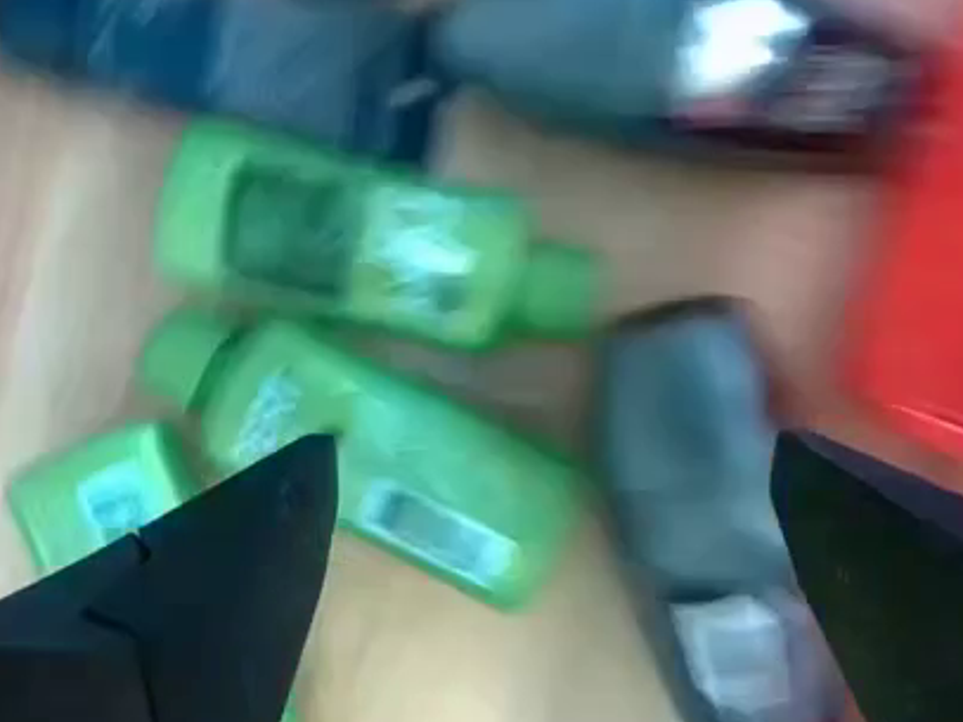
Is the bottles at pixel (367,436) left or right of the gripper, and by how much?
Left: 3.7 cm
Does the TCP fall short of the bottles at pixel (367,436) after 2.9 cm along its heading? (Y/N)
Y
